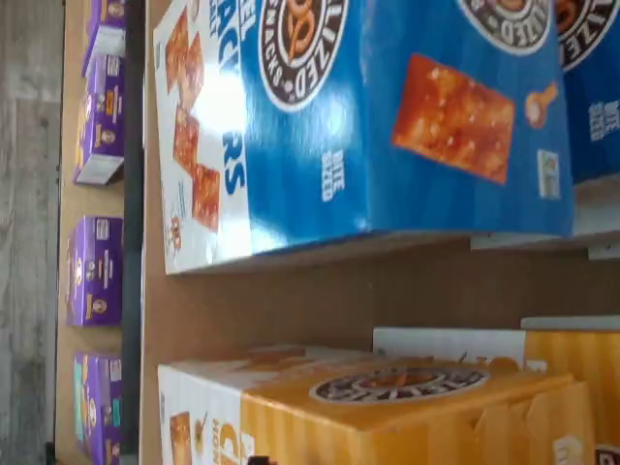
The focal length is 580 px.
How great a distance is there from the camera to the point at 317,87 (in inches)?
6.59

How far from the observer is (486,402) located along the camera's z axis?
143mm

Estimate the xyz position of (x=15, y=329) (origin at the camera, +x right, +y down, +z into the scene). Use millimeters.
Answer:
(-474, 136, 924)

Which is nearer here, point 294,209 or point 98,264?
point 294,209

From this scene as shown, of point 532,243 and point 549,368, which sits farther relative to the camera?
point 532,243

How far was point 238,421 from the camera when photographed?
20.3 centimetres

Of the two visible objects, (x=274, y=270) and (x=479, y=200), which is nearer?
(x=479, y=200)

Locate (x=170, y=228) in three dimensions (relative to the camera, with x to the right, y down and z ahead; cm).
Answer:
(-7.9, -0.8, 31.3)

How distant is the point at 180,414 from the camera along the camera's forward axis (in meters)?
0.273

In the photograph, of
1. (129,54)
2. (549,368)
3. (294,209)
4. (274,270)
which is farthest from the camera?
(129,54)

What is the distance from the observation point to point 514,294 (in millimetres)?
444

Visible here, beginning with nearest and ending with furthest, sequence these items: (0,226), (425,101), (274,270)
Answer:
(425,101)
(274,270)
(0,226)

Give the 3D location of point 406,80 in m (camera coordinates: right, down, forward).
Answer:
(0.022, -0.040, 0.146)

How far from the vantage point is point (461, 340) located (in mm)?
304

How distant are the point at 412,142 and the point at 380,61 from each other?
0.072 feet

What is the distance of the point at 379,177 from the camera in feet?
0.464

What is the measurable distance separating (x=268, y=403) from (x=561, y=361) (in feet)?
0.447

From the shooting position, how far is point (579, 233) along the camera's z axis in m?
0.346

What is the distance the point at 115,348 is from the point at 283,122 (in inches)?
32.38

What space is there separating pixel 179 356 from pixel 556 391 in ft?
0.731

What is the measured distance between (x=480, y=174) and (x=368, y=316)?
0.797ft

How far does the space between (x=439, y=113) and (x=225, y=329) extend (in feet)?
0.735

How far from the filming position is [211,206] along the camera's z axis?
0.248 m
